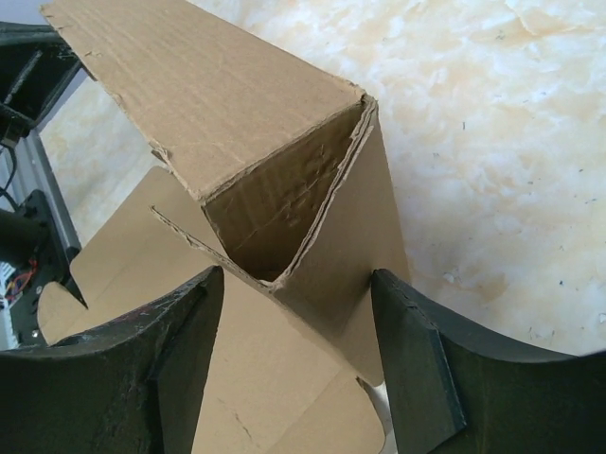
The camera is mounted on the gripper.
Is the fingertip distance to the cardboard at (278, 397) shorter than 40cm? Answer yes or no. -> Yes
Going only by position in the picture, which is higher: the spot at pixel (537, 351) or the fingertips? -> The fingertips
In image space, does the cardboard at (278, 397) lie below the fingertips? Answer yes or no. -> Yes
